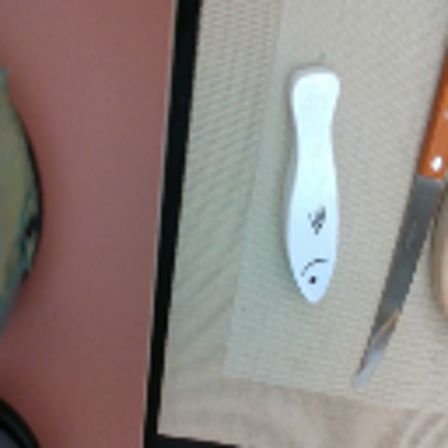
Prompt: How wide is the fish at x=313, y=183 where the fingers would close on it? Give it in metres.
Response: Approx. 0.028 m.

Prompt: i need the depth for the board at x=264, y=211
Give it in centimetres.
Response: Approx. 27.8 cm.

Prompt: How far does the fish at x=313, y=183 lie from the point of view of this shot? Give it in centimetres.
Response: Approx. 26.2 cm.

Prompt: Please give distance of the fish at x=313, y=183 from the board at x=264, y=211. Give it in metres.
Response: Approx. 0.035 m.

